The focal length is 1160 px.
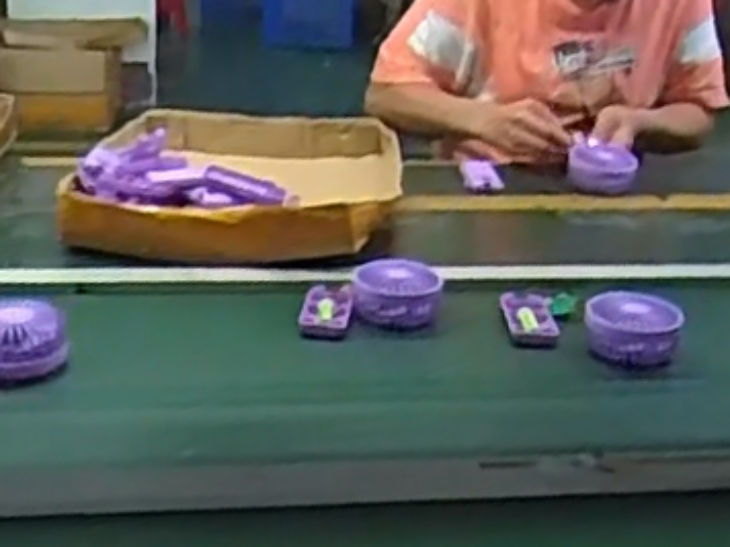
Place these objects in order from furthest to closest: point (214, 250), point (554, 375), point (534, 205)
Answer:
point (534, 205) → point (214, 250) → point (554, 375)

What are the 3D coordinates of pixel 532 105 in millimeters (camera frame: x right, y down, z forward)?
(219, -220, 1525)

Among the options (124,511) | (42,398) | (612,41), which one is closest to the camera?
(124,511)

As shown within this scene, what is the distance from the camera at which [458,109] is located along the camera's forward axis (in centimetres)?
158.8

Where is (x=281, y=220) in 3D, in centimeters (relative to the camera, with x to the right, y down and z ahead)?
(-8.7, -5.6, 121.1)

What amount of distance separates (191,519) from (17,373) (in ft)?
0.649

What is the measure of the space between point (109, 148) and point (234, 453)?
1.885ft

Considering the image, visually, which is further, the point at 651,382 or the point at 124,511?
the point at 651,382

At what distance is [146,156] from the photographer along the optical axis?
53.31 inches

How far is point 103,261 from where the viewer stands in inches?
48.37

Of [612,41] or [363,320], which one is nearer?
[363,320]

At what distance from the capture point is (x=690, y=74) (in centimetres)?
174.6

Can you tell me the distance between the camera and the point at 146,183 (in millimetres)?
1273

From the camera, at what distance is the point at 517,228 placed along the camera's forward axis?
4.905ft

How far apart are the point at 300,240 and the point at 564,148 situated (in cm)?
48.1

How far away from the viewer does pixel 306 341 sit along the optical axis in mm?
1137

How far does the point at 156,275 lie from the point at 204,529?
40.0cm

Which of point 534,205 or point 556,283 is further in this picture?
point 534,205

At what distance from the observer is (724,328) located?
1.181 m

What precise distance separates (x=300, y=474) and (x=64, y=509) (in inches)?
7.15

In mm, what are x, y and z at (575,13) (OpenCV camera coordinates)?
(298, -370, 1656)

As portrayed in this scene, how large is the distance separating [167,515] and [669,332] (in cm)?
47.7

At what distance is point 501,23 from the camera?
1.676 metres
